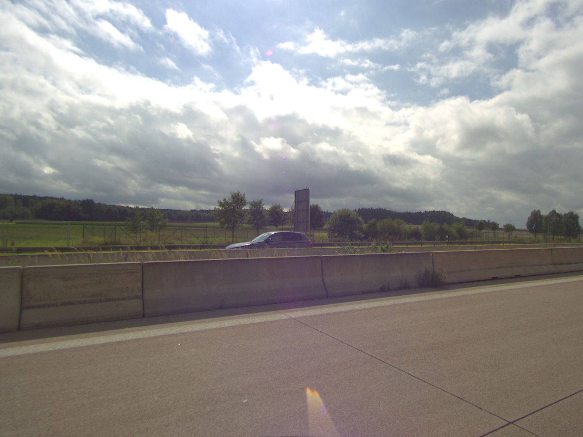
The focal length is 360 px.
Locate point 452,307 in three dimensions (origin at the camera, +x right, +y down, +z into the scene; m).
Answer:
(2.87, 1.52, 6.36)

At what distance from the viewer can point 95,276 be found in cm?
543

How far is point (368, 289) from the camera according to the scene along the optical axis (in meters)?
7.89

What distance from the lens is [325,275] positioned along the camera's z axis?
297 inches

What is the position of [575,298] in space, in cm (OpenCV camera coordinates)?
(578, 157, 728)

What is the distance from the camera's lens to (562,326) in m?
5.32

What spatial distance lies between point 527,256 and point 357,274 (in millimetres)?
7170

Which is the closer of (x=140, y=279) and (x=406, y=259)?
(x=140, y=279)

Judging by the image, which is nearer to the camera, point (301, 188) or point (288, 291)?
point (288, 291)

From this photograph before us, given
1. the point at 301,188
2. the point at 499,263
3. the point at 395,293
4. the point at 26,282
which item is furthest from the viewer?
the point at 301,188

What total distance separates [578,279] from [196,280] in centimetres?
1026

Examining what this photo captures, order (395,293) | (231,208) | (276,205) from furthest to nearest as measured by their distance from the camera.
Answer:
(276,205), (231,208), (395,293)

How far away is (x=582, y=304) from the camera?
6.83 metres

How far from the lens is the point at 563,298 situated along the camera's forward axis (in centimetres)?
728

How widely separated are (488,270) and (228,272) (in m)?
7.87

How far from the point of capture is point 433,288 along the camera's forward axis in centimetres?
813

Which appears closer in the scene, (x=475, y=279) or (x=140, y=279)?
(x=140, y=279)

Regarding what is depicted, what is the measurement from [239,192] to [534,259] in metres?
48.1

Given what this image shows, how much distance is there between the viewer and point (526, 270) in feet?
37.0

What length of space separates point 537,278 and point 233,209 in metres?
48.3

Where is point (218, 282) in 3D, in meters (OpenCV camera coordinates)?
(-1.30, 1.10, 6.37)

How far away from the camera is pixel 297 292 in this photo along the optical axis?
6984 mm

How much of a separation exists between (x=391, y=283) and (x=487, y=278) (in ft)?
11.3
